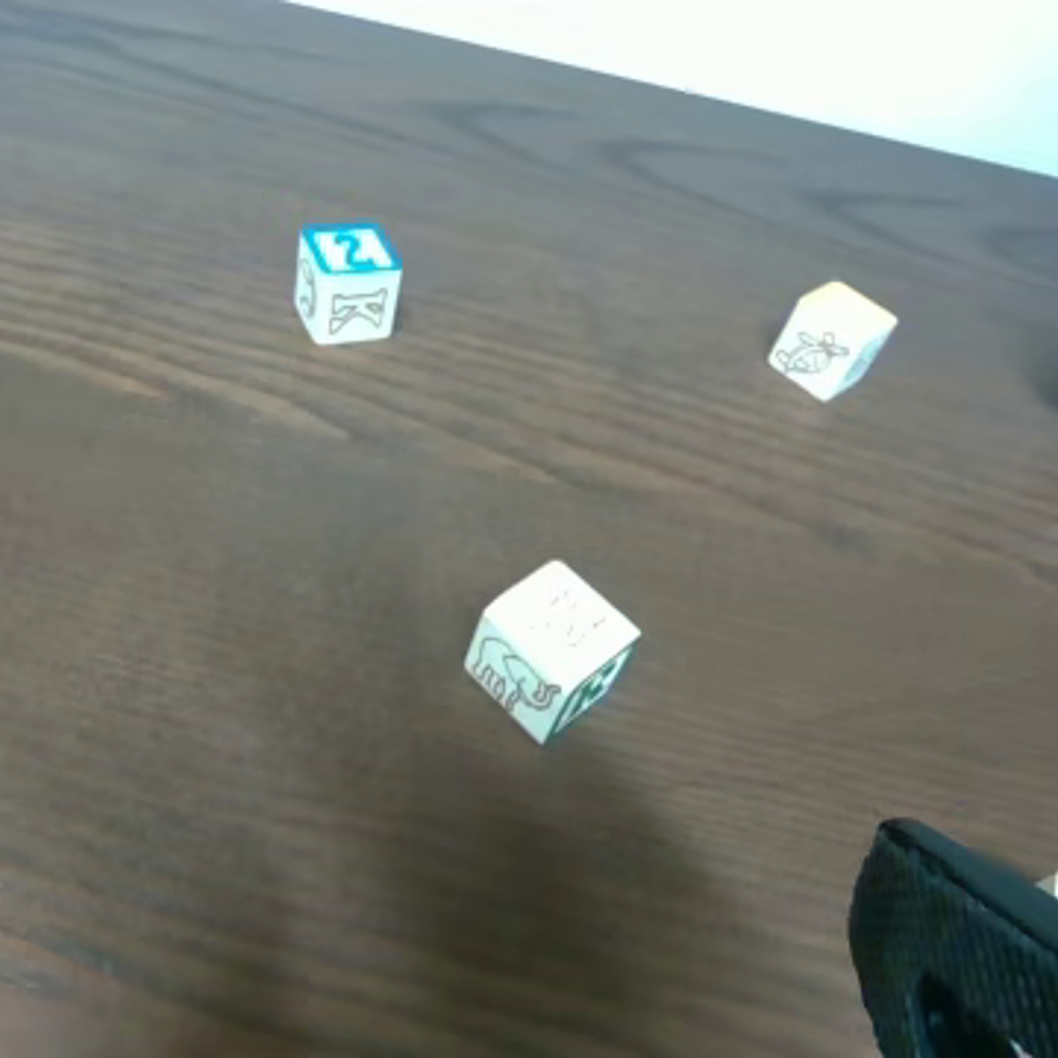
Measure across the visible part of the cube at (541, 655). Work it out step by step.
Physical size ≈ 3.7 cm
Opposite edges: (497, 700), (599, 598)
Size in pixels = √((599 - 497)² + (700 - 598)²) = 144 px
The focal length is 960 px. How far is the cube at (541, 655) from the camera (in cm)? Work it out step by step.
Distance = focal length · physical size / size in pixels = 960 · 3.7 / 144 = 24.7 cm
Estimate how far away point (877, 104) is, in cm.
56.4
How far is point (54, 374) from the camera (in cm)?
31.2
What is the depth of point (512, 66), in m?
0.531
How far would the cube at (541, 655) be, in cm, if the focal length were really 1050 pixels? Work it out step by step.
Distance = focal length · physical size / size in pixels = 1050 · 3.7 / 144 = 27.0 cm
